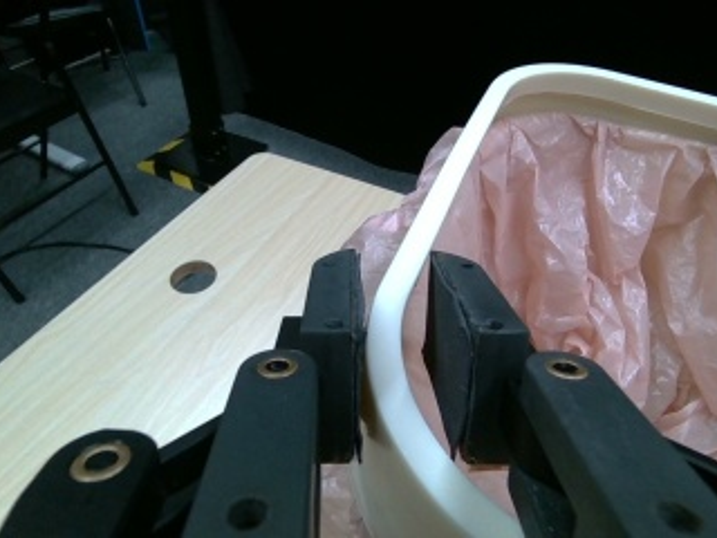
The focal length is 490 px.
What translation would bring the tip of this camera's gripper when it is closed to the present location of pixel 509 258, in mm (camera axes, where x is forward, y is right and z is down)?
(66, 47, -11)

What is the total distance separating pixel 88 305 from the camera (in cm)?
49.5

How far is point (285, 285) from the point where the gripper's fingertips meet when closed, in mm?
420

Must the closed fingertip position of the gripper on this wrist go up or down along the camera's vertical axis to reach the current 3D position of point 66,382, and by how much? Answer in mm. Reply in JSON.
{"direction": "down", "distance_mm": 94}

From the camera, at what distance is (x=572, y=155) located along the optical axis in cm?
18.3

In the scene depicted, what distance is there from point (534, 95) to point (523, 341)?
0.453ft

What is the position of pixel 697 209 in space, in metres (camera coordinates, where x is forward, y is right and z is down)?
(0.179, 0.125, -0.022)

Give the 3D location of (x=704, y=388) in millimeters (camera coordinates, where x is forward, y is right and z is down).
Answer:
(184, 131, 46)

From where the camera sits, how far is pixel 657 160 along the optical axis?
178 millimetres

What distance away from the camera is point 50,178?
1658 millimetres

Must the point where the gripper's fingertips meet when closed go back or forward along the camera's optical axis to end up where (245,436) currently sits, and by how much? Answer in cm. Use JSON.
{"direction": "back", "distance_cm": 5.6}

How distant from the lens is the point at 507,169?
0.173 metres

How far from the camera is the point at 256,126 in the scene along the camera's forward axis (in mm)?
1717

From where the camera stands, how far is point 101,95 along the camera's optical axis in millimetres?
2106

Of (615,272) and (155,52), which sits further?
(155,52)

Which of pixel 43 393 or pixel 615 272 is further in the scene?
pixel 43 393

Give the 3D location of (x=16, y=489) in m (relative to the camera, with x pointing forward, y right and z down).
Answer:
(0.365, -0.261, 0.169)

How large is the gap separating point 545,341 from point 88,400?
1.299 feet

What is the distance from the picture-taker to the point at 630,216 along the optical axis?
0.179 metres

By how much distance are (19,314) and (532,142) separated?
4.804 ft

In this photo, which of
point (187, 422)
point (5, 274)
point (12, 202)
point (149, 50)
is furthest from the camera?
point (149, 50)

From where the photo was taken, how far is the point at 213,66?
5.038 feet

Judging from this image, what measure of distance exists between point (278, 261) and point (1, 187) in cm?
156.8

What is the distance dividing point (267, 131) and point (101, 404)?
4.669ft

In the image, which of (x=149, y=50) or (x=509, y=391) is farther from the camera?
(x=149, y=50)

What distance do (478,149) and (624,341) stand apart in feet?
0.292

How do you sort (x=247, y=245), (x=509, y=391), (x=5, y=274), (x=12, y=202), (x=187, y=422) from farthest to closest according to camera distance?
(x=12, y=202) → (x=5, y=274) → (x=247, y=245) → (x=187, y=422) → (x=509, y=391)
